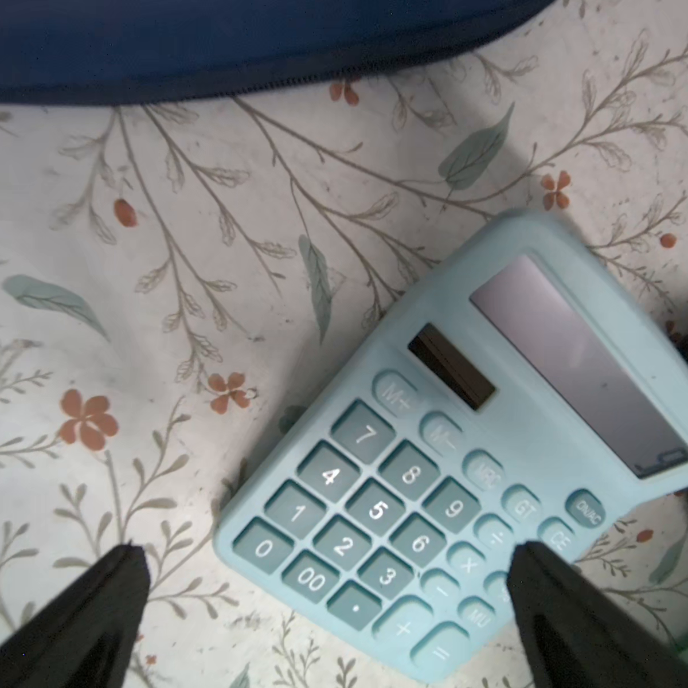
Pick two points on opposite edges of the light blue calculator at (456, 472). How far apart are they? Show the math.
Physical span ≈ 14.2 cm
Edges: (293, 608), (646, 315)
Span in pixels = √((646 - 293)² + (608 - 315)²) = 459 px
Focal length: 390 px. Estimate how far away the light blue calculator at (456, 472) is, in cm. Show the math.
Depth = focal length · physical span / span in pixels = 390 · 14.2 / 459 = 12.1 cm
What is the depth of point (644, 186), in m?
0.153
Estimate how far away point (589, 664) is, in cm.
6.9
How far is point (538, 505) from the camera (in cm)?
13.4
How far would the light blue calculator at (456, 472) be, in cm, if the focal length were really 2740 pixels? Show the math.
Depth = focal length · physical span / span in pixels = 2740 · 14.2 / 459 = 84.8 cm
